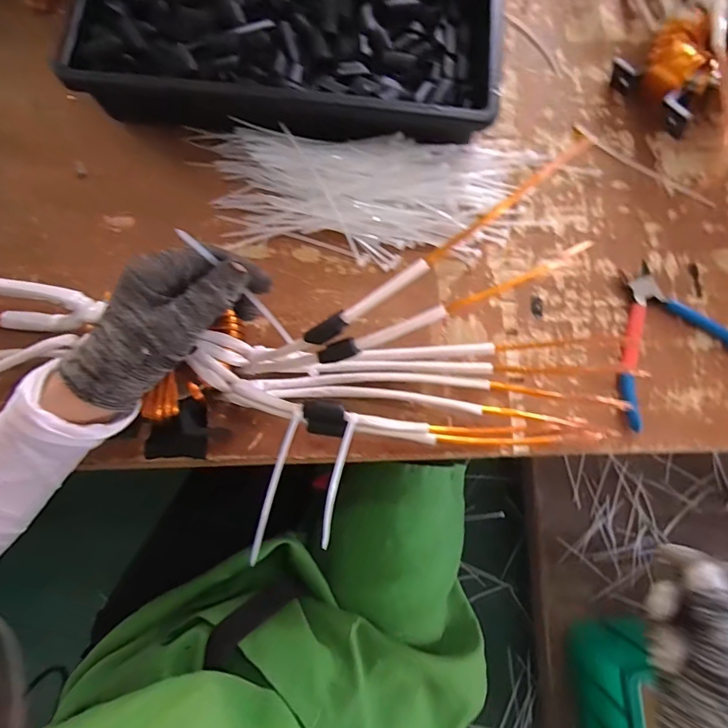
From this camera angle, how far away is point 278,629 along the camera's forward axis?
407 millimetres

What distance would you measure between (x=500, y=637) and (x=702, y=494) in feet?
1.789

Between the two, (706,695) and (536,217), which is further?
(536,217)

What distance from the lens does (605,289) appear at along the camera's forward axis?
40.2 centimetres

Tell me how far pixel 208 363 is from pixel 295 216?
15.4cm

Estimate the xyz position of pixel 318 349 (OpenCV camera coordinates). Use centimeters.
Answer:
(-3.3, -1.1, 33.1)

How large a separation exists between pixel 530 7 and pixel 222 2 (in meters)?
0.313

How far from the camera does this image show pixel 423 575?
46.5 centimetres

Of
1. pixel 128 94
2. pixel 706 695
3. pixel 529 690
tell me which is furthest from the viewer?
pixel 529 690

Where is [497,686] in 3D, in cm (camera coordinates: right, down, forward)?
(30.4, 73.5, 101.0)

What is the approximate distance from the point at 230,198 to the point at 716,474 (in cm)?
109.4

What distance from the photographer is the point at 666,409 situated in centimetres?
37.9

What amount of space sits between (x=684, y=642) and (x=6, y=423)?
44.7 centimetres

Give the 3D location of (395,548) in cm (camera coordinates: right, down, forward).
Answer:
(3.3, 19.1, 46.1)

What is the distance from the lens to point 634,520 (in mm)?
924

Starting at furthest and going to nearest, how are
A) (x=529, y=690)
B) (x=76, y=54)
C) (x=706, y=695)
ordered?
(x=529, y=690)
(x=76, y=54)
(x=706, y=695)

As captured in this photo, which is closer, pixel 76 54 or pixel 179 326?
pixel 179 326

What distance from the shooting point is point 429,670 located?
17.65 inches

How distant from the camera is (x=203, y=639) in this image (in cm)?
39.1

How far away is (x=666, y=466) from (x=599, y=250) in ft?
2.467

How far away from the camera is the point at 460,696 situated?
0.460 meters

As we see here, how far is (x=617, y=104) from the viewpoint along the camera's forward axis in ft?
1.460

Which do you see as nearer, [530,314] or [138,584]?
[530,314]
